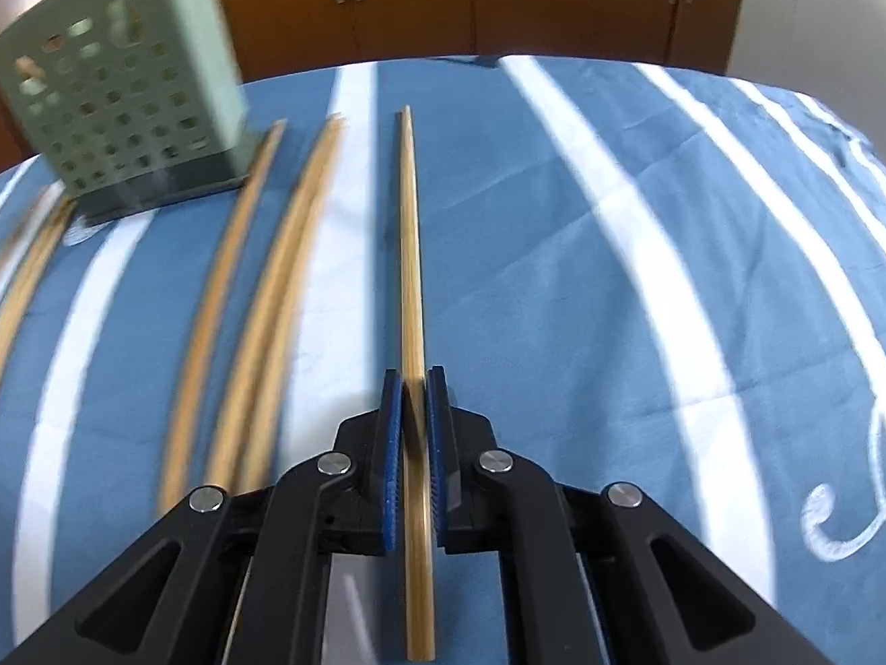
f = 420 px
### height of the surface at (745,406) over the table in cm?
0.0 centimeters

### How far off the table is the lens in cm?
12.2 centimeters

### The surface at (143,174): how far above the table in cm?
2.2 centimeters

